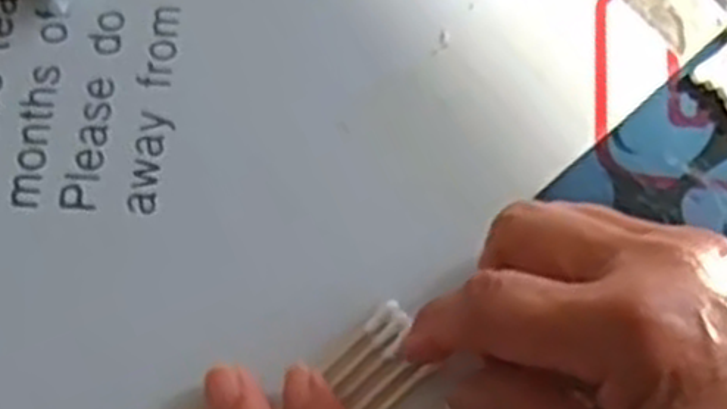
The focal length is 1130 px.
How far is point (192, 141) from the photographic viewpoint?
0.36 m

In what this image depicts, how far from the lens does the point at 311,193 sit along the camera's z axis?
1.172ft

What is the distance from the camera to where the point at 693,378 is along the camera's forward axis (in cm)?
26.9

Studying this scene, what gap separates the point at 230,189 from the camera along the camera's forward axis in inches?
14.10

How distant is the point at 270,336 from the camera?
34.2cm

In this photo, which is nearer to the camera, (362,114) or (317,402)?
(317,402)

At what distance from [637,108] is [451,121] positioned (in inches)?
2.40

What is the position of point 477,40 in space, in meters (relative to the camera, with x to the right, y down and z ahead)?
(0.038, -0.054, 0.368)

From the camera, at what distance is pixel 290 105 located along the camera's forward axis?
1.200 ft

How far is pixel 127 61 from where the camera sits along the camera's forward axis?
1.212 ft

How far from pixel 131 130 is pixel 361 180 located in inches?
2.99

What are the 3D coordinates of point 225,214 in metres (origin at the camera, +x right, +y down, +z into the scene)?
(-0.043, 0.003, 0.356)

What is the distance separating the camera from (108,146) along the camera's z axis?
362 mm

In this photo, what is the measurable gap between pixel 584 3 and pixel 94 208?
0.17 metres

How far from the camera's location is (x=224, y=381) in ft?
1.08

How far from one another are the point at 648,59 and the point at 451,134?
0.07 meters

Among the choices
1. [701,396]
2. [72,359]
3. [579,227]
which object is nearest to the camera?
[701,396]

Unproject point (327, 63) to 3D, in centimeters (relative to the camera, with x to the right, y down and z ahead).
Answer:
(-1.2, -4.6, 36.9)

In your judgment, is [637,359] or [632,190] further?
[632,190]

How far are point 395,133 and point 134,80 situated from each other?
87 millimetres

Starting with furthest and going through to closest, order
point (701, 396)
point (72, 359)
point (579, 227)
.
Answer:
1. point (72, 359)
2. point (579, 227)
3. point (701, 396)

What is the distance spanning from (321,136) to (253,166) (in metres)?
0.02

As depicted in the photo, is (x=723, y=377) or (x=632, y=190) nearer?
(x=723, y=377)
